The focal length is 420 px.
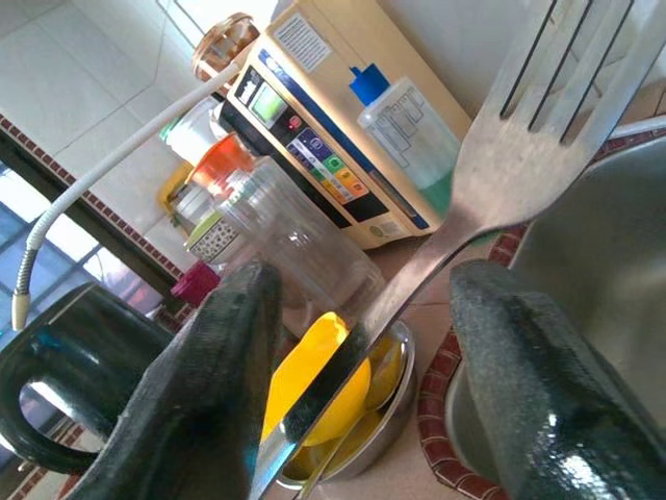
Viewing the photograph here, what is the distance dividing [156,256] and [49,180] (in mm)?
263

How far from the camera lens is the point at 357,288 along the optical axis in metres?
0.476

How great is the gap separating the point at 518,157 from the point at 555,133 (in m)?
0.010

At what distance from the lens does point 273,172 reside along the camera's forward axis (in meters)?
0.449

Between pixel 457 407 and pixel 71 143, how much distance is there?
37.77 inches

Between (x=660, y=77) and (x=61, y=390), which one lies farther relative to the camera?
(x=61, y=390)

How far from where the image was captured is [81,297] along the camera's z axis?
0.505 meters

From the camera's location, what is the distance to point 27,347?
1.496 feet

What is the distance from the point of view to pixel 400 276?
0.112 metres

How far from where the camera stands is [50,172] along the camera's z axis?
2.802 feet

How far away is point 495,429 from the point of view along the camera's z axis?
7.2 cm

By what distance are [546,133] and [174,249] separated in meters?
0.923

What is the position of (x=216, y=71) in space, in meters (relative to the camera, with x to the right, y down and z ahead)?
(-0.154, -0.233, 0.557)

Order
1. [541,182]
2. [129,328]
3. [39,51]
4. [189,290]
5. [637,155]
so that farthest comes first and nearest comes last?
[39,51] > [189,290] > [129,328] > [637,155] > [541,182]

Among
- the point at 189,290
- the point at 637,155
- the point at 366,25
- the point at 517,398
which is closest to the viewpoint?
the point at 517,398

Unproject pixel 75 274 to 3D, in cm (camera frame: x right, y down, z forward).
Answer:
(-57.6, 6.4, 93.1)

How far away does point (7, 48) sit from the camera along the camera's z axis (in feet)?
2.906

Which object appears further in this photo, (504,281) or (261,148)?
(261,148)

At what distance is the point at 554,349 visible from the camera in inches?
2.53

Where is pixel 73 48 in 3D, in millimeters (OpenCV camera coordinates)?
(-577, -440, 926)

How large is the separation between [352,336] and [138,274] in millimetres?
899

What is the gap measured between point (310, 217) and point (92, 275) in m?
0.705
